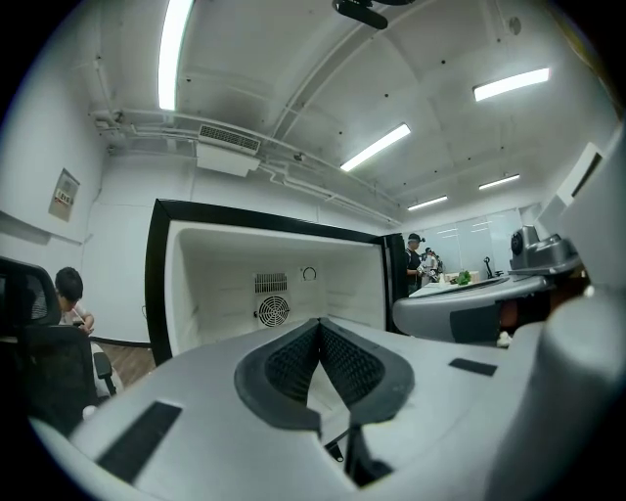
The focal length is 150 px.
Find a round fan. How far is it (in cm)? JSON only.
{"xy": [272, 310], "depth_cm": 35.3}
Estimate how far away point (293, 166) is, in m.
2.736
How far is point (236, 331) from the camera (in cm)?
29.6
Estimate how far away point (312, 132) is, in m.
2.303
